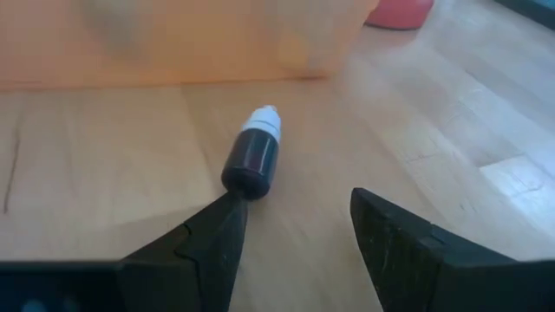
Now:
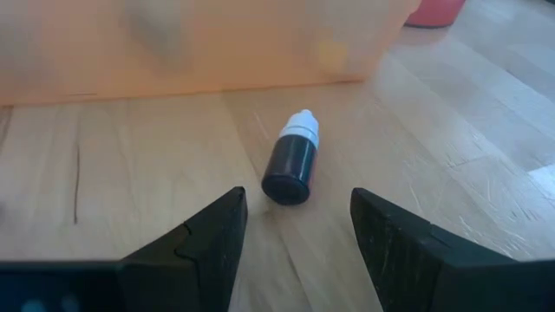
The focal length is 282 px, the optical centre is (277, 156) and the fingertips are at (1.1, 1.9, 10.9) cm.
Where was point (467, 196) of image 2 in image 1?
[419, 190]
